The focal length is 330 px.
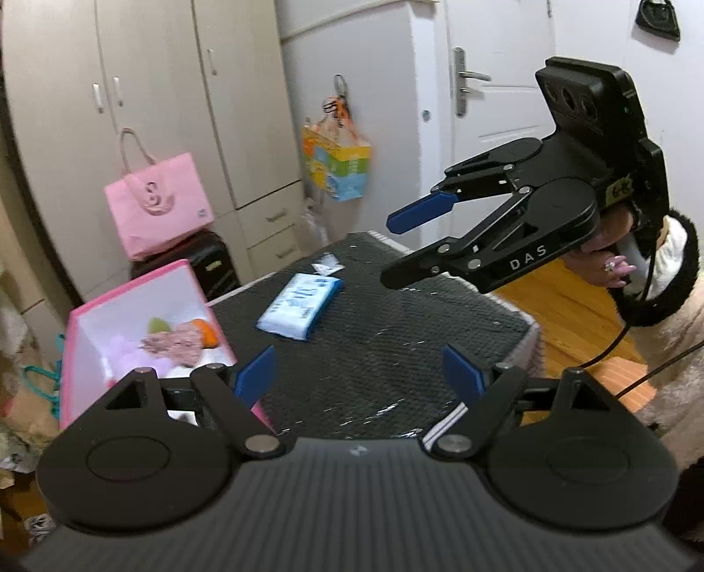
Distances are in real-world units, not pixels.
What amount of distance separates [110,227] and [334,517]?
1.182 m

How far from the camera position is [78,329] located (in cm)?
33.5

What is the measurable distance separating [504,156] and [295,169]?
4.160 feet

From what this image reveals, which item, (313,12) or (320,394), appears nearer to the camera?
(320,394)

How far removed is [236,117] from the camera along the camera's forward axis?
1.081 m

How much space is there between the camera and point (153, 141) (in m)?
0.887

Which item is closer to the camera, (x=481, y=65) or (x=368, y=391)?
(x=368, y=391)

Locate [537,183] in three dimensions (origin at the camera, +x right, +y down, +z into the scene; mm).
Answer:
(110, -54, 172)

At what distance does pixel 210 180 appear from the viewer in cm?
110.5

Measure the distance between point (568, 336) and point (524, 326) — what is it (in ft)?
3.420

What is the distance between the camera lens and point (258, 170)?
1241 millimetres

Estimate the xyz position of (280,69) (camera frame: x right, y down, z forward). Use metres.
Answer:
(-0.305, -0.814, 1.119)

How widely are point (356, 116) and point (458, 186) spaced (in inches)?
35.61

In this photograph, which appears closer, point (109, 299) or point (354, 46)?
point (109, 299)

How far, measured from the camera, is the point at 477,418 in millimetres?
68

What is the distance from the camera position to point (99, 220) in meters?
0.831

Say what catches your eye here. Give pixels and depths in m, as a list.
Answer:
- pinkish cloth [175, 343]: 0.371 m
- colourful bag [336, 162]: 1.007 m
- black table [396, 343]: 0.416 m
- blue-and-white tissue pack [302, 305]: 0.472 m
- small white packet [328, 263]: 0.579 m

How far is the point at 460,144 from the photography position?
965 mm
